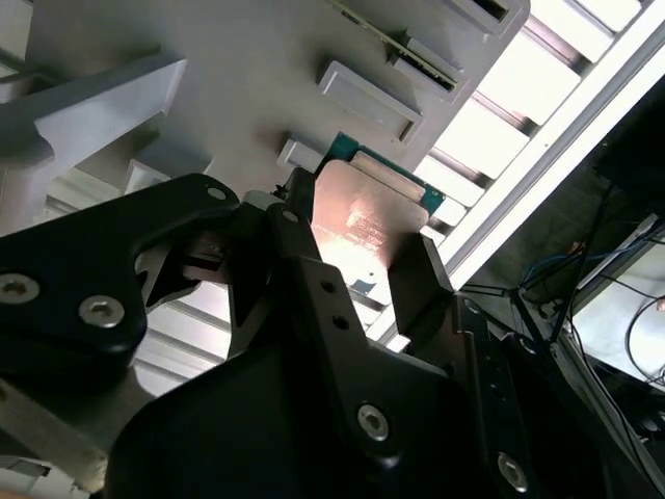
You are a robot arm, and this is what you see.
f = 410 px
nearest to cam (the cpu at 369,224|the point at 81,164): cpu at 369,224
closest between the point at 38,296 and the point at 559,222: point at 38,296
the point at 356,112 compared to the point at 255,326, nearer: point at 255,326
